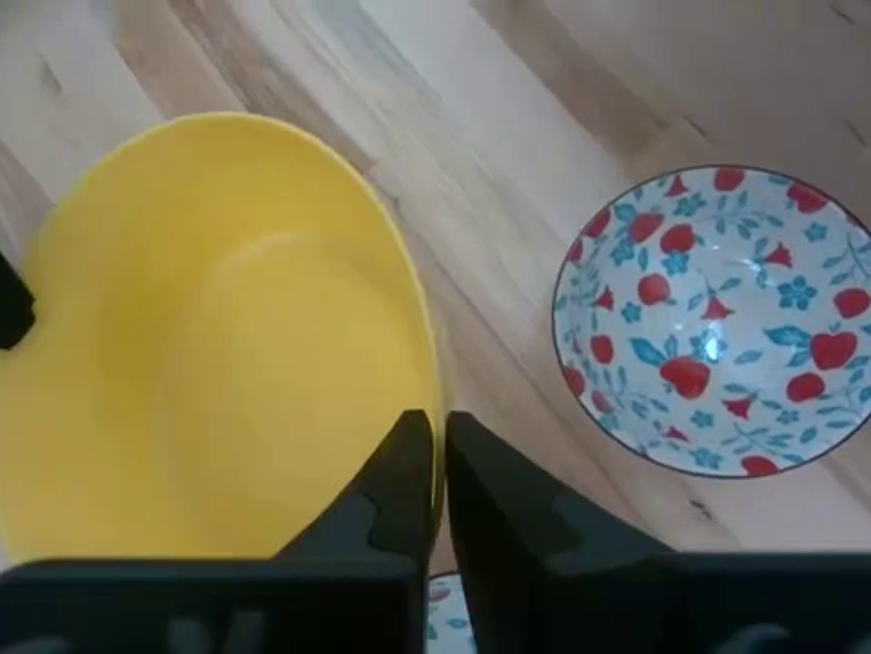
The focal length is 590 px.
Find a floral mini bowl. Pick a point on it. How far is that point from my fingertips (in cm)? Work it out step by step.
Where the fingertips would meet: pixel (436, 430), depth ≈ 10.9 cm
Floral mini bowl: pixel (730, 320), depth ≈ 26.0 cm
Forward = object depth - fingertip depth = 26.0 - 10.9 = 15.1 cm
Right of the fingertips ≈ 14.6 cm
Down from the fingertips ≈ -2.3 cm
Distance = sqrt(forward^2 + right^2 + down^2) = sqrt(15.1^2 + 14.6^2 + (-2.3)^2) = 21.1 cm
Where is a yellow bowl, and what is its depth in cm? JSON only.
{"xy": [222, 364], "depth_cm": 15.8}
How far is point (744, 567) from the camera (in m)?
0.035
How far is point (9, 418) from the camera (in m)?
0.144
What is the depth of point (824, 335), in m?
0.234
